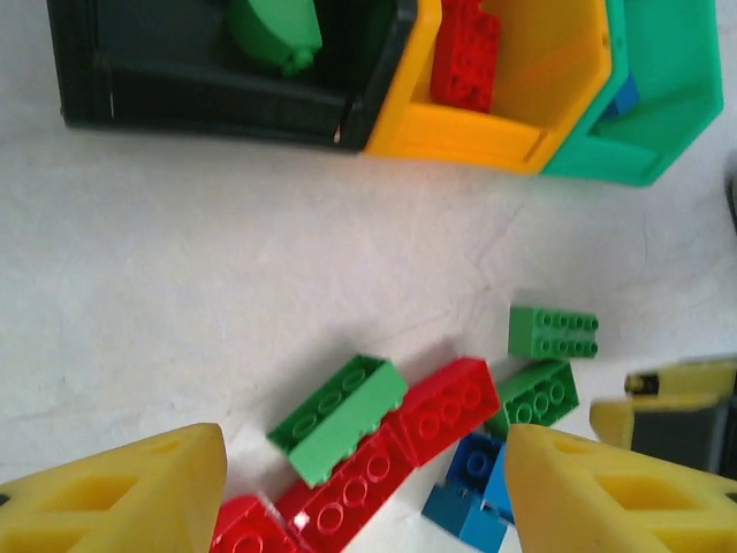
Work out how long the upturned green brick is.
6.4 cm

